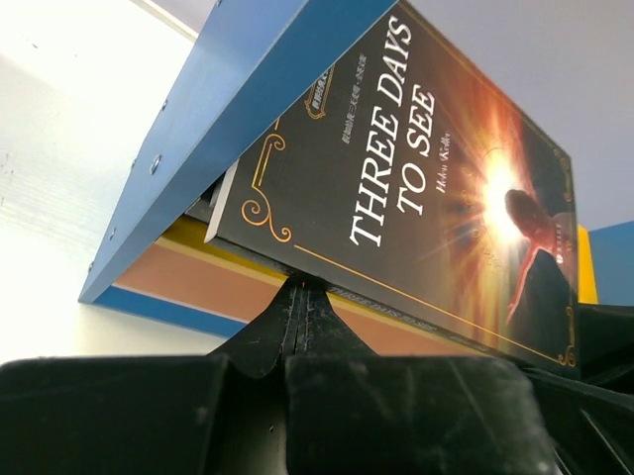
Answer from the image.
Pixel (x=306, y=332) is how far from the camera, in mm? Depth: 91 mm.
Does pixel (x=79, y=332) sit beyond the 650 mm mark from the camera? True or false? false
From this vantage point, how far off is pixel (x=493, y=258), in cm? 18.2 cm, roughly.
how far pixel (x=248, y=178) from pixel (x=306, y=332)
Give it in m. 0.054 m
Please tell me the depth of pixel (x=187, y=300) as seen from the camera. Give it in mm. 301 mm from the camera.
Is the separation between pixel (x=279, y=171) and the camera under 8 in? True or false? true
